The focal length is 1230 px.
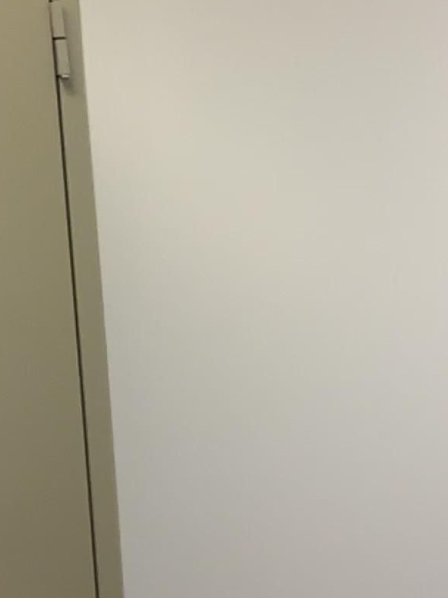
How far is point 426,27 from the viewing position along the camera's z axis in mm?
2300

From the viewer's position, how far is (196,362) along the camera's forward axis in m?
2.08

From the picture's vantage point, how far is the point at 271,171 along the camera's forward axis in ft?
7.00

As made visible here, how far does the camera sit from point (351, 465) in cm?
227

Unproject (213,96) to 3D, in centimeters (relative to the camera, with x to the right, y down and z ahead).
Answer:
(-2, -34, 206)

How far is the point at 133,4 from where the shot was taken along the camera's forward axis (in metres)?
1.97

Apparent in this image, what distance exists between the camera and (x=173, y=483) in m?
2.07

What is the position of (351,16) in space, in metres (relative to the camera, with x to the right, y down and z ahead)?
(0.23, -0.52, 2.21)

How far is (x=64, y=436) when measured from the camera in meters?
1.41

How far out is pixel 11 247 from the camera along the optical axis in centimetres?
136

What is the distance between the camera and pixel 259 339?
84.4 inches
